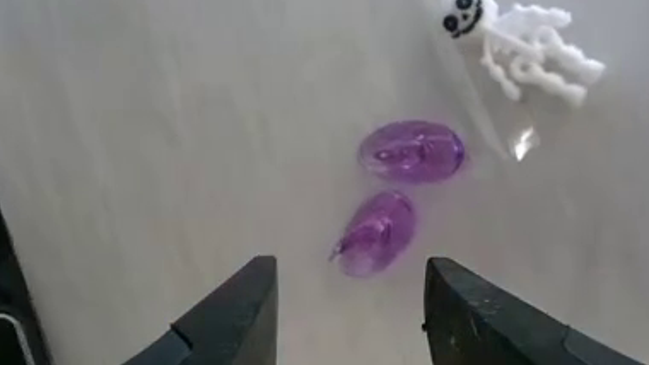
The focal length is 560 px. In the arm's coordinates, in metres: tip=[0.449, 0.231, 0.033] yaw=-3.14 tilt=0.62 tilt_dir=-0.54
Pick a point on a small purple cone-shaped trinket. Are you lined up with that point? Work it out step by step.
Small purple cone-shaped trinket: at (380, 229)
Where the gripper would land if it went straight down: (410, 269)
Offset right in the picture ≈ -0.008 m
Offset up in the picture ≈ 0.009 m
Picture right, in the arm's axes = (cos(yaw), sin(yaw)) = (cos(-3.14), sin(-3.14)) = (-1.000, -0.002)
Picture up, in the arm's axes = (-sin(yaw), cos(yaw)) = (0.002, -1.000)
Move = offset right * picture right + offset up * picture up = -0.008 * (-1.000, -0.002) + 0.009 * (0.002, -1.000) = (0.008, -0.009) m
Target = tip + move = (0.449, 0.231) + (0.008, -0.009) = (0.457, 0.222) m
Distance to move = sqrt(0.008^2 + (-0.009)^2) = 0.012 m
Lined up (within 0.02 m)? 0.012 < 0.02, so yes
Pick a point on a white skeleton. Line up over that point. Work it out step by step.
White skeleton: at (516, 34)
Where the gripper would land if it went straight down: (410, 269)
Offset right in the picture ≈ 0.024 m
Offset up in the picture ≈ 0.050 m
Picture right, in the arm's axes = (cos(yaw), sin(yaw)) = (cos(-3.14), sin(-3.14)) = (-1.000, -0.002)
Picture up, in the arm's axes = (-sin(yaw), cos(yaw)) = (0.002, -1.000)
Move = offset right * picture right + offset up * picture up = 0.024 * (-1.000, -0.002) + 0.050 * (0.002, -1.000) = (-0.024, -0.050) m
Target = tip + move = (0.449, 0.231) + (-0.024, -0.050) = (0.425, 0.181) m
Distance to move = sqrt((-0.024)^2 + (-0.050)^2) = 0.055 m
Already lined up (within 0.02 m)? 0.055 >= 0.02, so no
